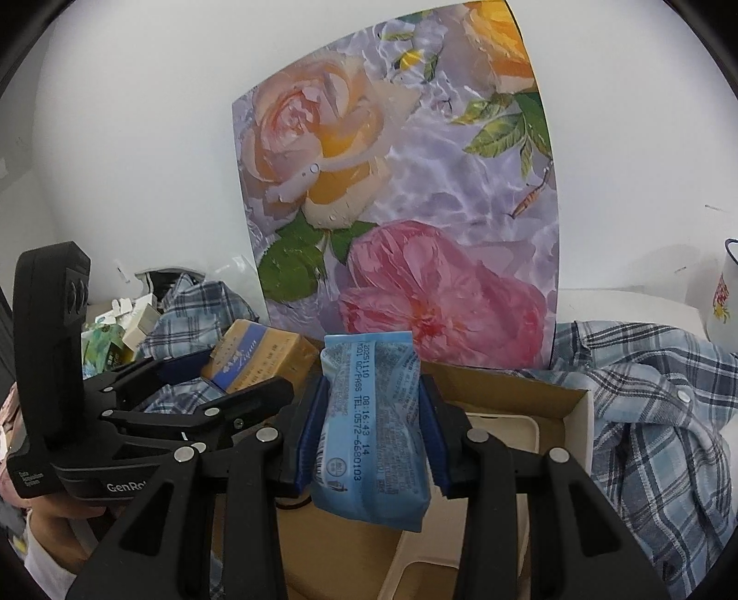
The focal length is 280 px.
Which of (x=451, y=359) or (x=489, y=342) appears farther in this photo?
(x=451, y=359)

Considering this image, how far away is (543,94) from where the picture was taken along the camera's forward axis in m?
0.161

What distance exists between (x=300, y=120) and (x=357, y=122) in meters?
0.061

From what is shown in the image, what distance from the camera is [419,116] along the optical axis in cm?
16.5

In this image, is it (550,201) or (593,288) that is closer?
(550,201)

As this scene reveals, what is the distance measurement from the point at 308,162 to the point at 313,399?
0.207 meters

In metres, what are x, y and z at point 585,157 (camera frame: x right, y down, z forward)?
(0.204, -0.142, 0.178)

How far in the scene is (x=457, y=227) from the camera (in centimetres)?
18.5

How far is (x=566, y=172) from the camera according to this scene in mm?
197

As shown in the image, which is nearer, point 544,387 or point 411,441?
point 411,441

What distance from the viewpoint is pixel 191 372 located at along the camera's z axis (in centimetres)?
17.4

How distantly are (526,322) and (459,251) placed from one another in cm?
7.1

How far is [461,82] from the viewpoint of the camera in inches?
5.50

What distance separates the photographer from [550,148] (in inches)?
5.20

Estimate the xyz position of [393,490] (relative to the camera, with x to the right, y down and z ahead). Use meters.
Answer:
(0.007, 0.052, 0.068)

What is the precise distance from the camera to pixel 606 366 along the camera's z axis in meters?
0.150

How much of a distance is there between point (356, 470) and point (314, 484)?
15 mm
